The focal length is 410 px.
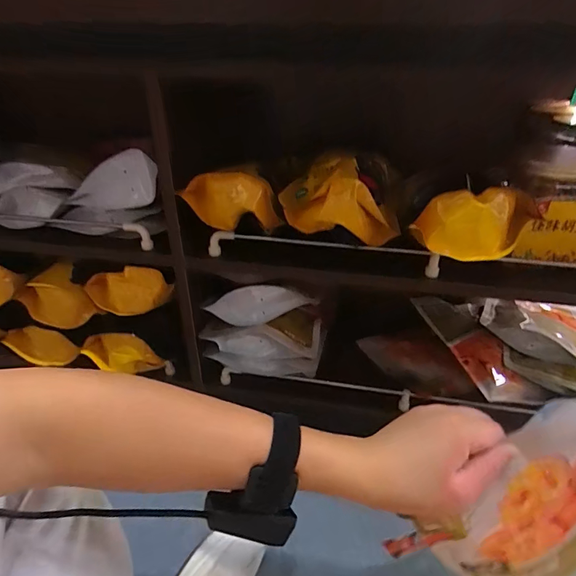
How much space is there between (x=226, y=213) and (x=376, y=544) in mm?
467

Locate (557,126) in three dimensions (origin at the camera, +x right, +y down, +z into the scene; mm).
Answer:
(451, -270, 685)

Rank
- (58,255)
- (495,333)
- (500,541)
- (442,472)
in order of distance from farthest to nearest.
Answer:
(495,333) → (58,255) → (500,541) → (442,472)

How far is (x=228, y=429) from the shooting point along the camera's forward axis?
293 millimetres

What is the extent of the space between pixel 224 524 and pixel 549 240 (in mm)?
432

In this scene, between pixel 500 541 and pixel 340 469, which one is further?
pixel 500 541

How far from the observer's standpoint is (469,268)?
475mm

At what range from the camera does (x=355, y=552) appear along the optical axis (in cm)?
53.6

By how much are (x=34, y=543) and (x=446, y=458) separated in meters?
0.32

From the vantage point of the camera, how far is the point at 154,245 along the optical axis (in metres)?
0.51

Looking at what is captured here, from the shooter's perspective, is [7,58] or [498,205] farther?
[7,58]

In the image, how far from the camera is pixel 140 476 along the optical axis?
0.911 feet

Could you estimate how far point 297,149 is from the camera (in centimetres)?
62.3

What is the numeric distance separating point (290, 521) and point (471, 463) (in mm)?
149

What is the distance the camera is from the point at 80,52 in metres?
0.41

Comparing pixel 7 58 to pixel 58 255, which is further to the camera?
pixel 58 255

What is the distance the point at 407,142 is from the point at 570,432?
493mm

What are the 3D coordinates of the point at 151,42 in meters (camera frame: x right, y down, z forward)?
(-0.125, -0.225, 0.376)

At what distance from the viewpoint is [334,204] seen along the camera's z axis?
40.7 centimetres

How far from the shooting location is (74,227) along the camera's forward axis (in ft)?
1.75

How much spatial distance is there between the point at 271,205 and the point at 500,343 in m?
0.40

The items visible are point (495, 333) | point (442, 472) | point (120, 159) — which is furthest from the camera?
point (495, 333)

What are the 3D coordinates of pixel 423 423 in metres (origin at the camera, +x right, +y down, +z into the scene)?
(0.107, 0.107, 0.324)
